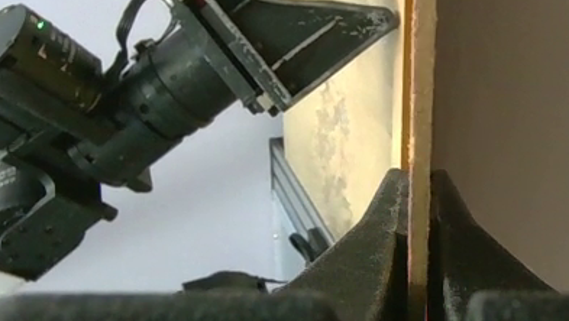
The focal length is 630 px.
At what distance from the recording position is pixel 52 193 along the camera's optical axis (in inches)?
16.21

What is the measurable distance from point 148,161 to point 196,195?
0.480 meters

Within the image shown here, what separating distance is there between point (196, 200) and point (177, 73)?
525 mm

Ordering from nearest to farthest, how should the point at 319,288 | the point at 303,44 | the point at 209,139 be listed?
1. the point at 319,288
2. the point at 303,44
3. the point at 209,139

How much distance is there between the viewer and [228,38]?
14.53 inches

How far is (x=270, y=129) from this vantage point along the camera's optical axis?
2.864ft

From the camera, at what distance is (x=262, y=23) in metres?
0.372

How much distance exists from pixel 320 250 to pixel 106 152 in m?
0.324

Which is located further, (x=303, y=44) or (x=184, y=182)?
(x=184, y=182)

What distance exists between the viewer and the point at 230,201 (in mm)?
912

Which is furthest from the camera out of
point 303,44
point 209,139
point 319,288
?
point 209,139

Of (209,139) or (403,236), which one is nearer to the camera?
(403,236)

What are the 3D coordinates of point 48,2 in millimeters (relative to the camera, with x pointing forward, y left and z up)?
(736, 249, 172)

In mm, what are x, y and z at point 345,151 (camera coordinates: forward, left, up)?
(582, -57, 9)

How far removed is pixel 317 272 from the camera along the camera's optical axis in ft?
0.286

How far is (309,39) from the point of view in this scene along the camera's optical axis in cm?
37.3

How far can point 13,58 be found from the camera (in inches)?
14.27

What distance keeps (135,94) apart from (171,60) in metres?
0.031

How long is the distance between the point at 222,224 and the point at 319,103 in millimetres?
335

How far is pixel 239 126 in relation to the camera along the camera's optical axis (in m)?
0.868

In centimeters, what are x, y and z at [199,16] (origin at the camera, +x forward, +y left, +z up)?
(37.2, 4.7, 8.2)

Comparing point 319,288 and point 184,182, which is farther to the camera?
point 184,182

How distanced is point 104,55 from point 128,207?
21.0cm
